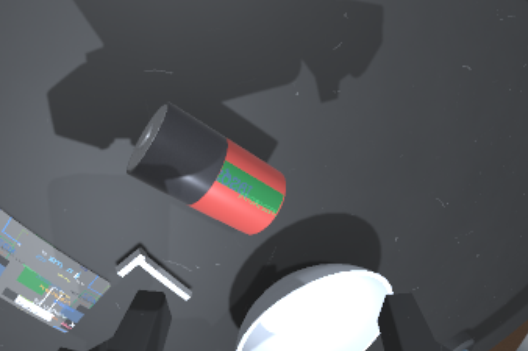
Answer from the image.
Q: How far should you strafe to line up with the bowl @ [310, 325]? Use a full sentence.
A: The lateral offset of the bowl @ [310, 325] from the gripper fingertips is 3cm right.
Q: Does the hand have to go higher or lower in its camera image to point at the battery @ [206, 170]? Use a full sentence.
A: To be aimed dead at the battery @ [206, 170], I should move in my camera view up.
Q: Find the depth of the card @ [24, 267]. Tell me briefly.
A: In camera coordinates, the card @ [24, 267] has a depth of 15cm.
